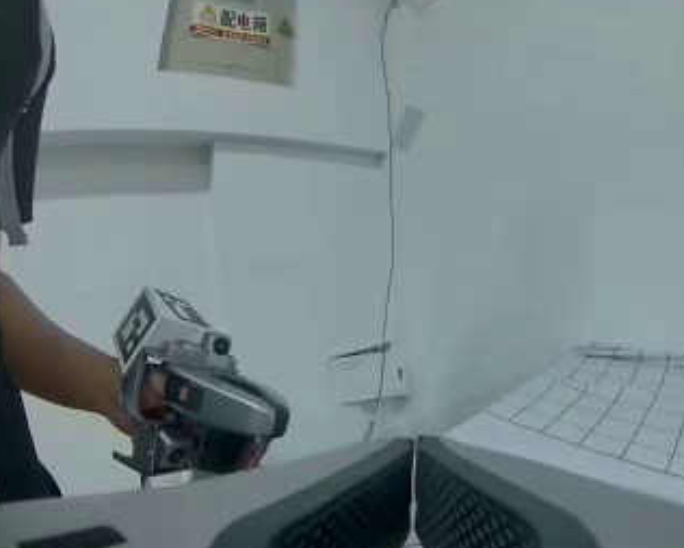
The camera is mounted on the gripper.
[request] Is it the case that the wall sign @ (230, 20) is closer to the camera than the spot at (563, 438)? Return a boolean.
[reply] false
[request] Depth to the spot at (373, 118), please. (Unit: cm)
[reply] Close to 130.8 cm.
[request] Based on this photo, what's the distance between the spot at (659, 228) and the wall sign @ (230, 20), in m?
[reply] About 1.572 m, straight-line.
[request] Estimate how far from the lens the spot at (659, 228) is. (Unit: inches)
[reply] Roughly 22.3 in.
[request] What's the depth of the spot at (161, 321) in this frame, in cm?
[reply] 28.3 cm or so.
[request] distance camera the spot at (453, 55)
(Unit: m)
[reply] Roughly 1.086 m.
